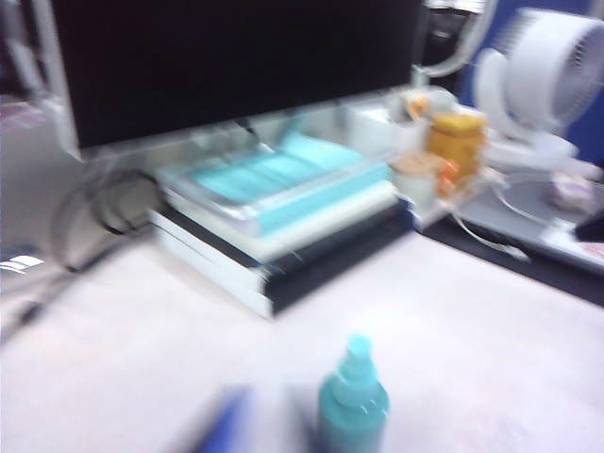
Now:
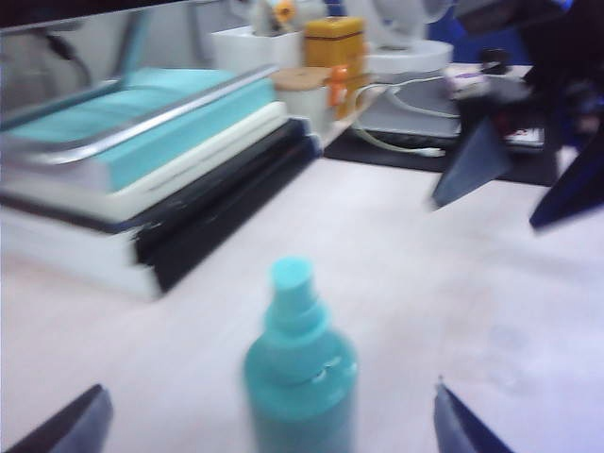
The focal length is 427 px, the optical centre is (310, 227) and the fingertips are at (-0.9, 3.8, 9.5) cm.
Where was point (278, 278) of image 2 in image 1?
[349, 345]
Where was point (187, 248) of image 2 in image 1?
[297, 290]
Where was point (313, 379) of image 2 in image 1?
[357, 410]
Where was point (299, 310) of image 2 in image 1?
[357, 368]
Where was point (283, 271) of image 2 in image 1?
[353, 341]
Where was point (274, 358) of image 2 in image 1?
[337, 389]
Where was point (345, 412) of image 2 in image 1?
[375, 437]
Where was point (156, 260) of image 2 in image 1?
[275, 297]
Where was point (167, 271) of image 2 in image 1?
[280, 303]
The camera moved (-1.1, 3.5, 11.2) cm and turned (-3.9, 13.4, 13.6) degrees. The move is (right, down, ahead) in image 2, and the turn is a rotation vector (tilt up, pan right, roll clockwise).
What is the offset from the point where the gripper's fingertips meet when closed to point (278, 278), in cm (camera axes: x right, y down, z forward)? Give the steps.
Match in image 1: (349, 345)
Lens distortion: small
Corrected for the turn = (349, 345) rotated by (3.9, -13.4, -13.6) degrees = (273, 314)
Parallax in y = 314 - 278 = 36 px
Pixels from centre = 314 - 227 = 87 px
Depth = (focal length · move down - pixels from centre · move ahead) / parallax = (427 · 3.5 - 87 · 11.2) / 36 = (1494.5 - 974.4) / 36 = 520.1 / 36 = 14.4 cm
Right of the camera = (x - centre x) · depth / focal length = (278 - 310) · 14.4 / 427 = -1.1 cm
Down from the camera = (y - centre y) · depth / focal length = (278 - 227) · 14.4 / 427 = 1.7 cm
From the fingertips = (right, down, depth) - fingertips = (-1.1, 1.7, 14.4) - (-0.9, 3.8, 9.5) = (-0.2, -2.1, 4.9) cm
If I closed now, would that point be between the fingertips? no
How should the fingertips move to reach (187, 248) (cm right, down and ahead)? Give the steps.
Match in image 1: (297, 290)
Lens distortion: small
Corrected for the turn = (297, 290) rotated by (3.9, -13.4, -13.6) degrees = (208, 276)
Parallax in y = 276 - 248 = 28 px
Pixels from centre = 276 - 227 = 49 px
Depth = (focal length · move down - pixels from centre · move ahead) / parallax = (427 · 3.5 - 49 · 11.2) / 28 = (1494.5 - 548.8) / 28 = 945.7 / 28 = 33.8 cm
Right of the camera = (x - centre x) · depth / focal length = (187 - 310) · 33.8 / 427 = -9.7 cm
Down from the camera = (y - centre y) · depth / focal length = (248 - 227) · 33.8 / 427 = 1.7 cm
From the fingertips = (right, down, depth) - fingertips = (-9.7, 1.7, 33.8) - (-0.9, 3.8, 9.5) = (-8.8, -2.1, 24.3) cm
If I closed now, would that point be between the fingertips? no
